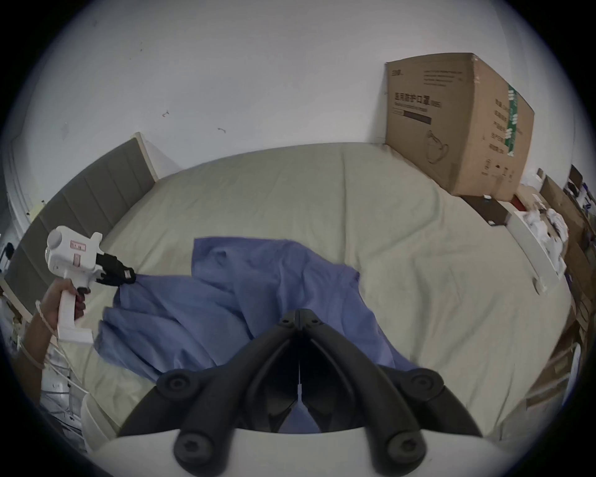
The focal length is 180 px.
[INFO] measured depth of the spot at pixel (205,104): 26.8 in
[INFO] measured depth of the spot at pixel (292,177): 21.9 in
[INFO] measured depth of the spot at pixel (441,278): 9.4 in
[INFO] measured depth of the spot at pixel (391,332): 7.8 in
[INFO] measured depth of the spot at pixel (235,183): 22.9 in
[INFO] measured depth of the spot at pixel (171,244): 15.1 in
